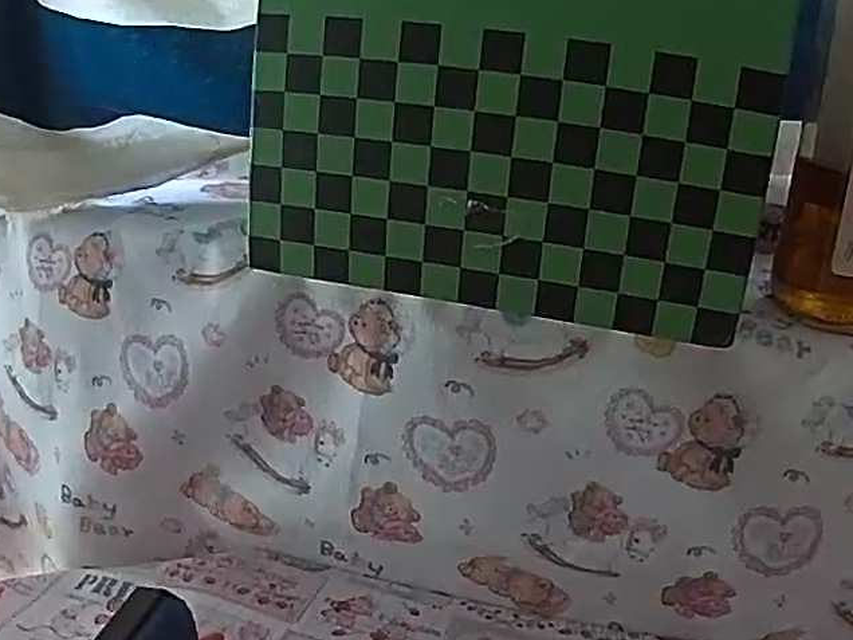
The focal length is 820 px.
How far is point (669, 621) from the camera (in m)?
0.330
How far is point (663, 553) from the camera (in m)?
0.319
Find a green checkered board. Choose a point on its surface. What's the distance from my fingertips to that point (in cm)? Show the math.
Where the fingertips would meet: at (536, 573), depth ≈ 13.1 cm
Green checkered board: at (553, 173), depth ≈ 25.5 cm
Forward = object depth − fingertip depth = 25.5 − 13.1 = 12.4 cm
Right of the fingertips ≈ 0.5 cm
Down from the fingertips ≈ -9.3 cm
Distance = √(forward² + right² + down²) = √(12.4² + 0.5² + (-9.3)²) = 15.5 cm
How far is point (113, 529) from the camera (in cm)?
35.5
